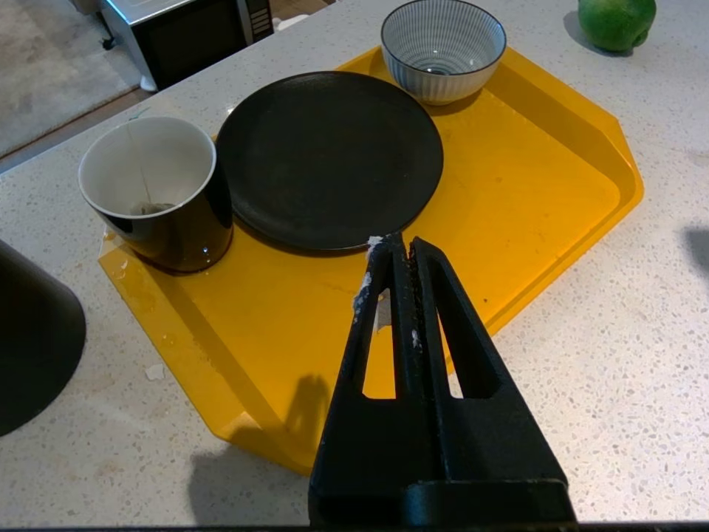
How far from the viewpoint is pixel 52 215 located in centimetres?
42.8

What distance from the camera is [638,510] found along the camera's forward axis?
0.31 m

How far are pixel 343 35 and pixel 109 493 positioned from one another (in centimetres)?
49.8

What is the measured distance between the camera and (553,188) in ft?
1.43

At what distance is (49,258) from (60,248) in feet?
0.04

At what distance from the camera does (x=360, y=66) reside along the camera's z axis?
0.50 metres

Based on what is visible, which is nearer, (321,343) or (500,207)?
(321,343)

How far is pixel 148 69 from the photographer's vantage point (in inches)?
66.98

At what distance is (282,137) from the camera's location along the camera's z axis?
444 mm

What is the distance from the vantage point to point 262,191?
0.42 metres

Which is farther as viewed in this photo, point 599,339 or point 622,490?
point 599,339

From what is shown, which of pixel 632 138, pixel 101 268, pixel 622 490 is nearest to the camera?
pixel 622 490

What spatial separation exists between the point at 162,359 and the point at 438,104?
336 millimetres

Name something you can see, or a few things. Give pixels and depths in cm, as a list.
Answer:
- yellow tray (553, 184): 43.7 cm
- black mug (151, 191): 38.2 cm

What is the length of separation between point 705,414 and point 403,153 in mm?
314

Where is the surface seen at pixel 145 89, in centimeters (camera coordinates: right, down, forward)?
(-79.4, -67.2, 182.5)

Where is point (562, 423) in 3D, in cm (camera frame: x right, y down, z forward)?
(14.7, 11.1, 33.4)

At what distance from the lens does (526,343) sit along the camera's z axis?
0.36 m
